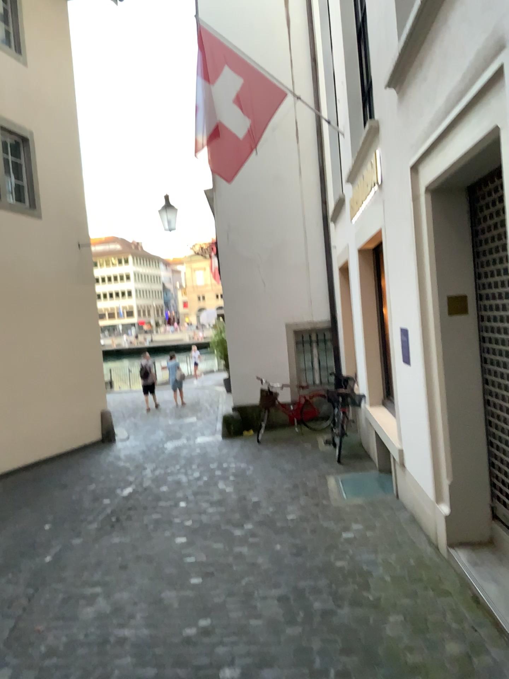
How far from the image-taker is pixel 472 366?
358 centimetres

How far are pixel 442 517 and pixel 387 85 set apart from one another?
2971 millimetres

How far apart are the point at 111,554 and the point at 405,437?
2380mm

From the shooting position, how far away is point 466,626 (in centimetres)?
284

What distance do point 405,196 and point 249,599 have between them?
8.94 feet

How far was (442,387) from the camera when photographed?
375 cm

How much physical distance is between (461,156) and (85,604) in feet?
11.4

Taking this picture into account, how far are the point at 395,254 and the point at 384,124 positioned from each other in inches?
40.5

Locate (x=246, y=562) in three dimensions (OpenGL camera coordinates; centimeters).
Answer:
(-5, -162, -400)

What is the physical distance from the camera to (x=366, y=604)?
3.23 meters

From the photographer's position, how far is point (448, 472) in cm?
375

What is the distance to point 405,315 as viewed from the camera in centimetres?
402

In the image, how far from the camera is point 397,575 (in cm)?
360

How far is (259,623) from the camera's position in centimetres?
315

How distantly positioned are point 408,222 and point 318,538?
2478mm

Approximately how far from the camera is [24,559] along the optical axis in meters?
4.30

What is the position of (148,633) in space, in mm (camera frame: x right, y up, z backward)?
(-589, -1693, -3189)

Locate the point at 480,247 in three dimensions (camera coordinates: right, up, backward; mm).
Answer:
(1404, 529, -3521)
